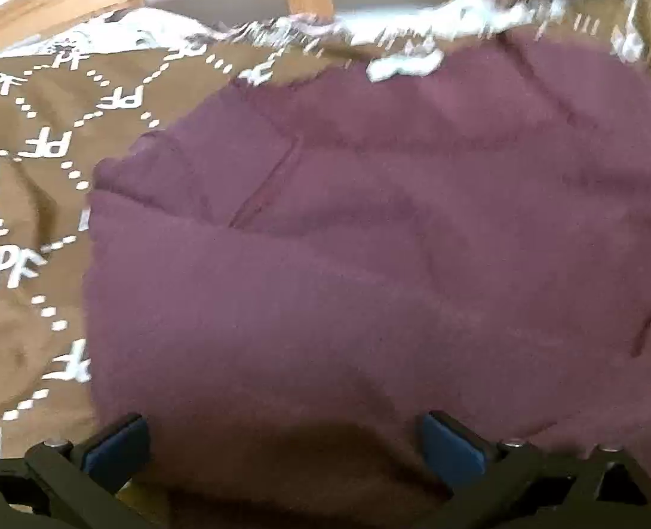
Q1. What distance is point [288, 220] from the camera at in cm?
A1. Roughly 22.3 centimeters

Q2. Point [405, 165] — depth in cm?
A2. Roughly 24.4 centimeters

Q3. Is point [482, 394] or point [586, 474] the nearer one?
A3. Point [586, 474]

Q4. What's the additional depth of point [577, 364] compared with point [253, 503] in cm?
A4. Roughly 3.8 centimeters

